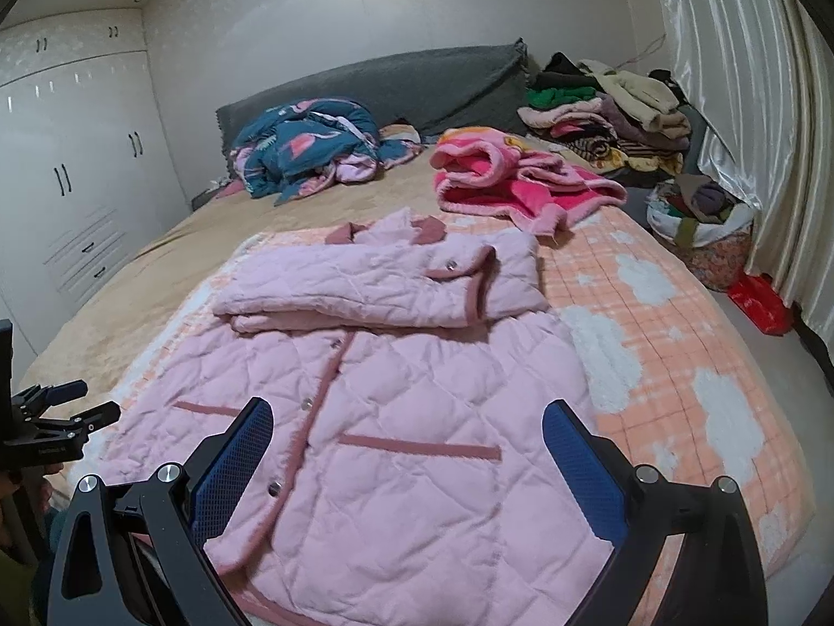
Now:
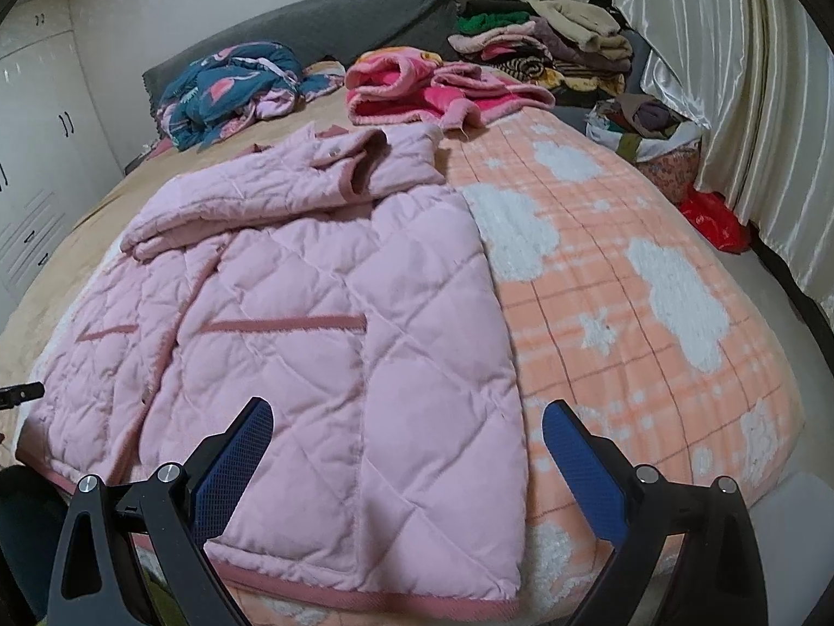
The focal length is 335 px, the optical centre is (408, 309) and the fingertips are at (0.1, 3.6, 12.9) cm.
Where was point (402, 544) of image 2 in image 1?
[526, 618]
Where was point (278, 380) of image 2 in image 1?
[429, 499]
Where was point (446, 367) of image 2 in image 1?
[563, 494]
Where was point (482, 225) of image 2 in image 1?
[582, 357]
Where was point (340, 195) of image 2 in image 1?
[465, 320]
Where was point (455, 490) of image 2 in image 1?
[570, 582]
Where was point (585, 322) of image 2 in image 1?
[656, 449]
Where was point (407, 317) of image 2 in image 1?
[535, 452]
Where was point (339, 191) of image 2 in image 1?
[465, 317]
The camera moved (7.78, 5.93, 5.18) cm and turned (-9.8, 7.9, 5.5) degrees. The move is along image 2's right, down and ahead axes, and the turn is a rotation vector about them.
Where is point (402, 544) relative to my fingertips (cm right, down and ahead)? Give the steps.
In image 1: (526, 618)
Lens distortion: too large to triangulate
Depth ≈ 12.8 cm
Right of the camera ≈ -0.3 cm
Down from the camera ≈ 11.0 cm
From the fingertips = (right, down, depth) − fingertips = (-0.3, 11.0, 12.8) − (0.1, 3.6, 12.9) = (-0.4, 7.4, -0.1) cm
Is that point where the fingertips would close? no
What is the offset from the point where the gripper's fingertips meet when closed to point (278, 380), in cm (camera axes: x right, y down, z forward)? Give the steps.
In image 1: (429, 499)
Lens distortion: too large to triangulate
Depth ≈ 19.8 cm
Right of the camera ≈ -8.3 cm
Down from the camera ≈ 4.5 cm
From the fingertips = (right, down, depth) − fingertips = (-8.3, 4.5, 19.8) − (0.1, 3.6, 12.9) = (-8.4, 0.9, 6.9) cm
Is that point where the fingertips would close? no
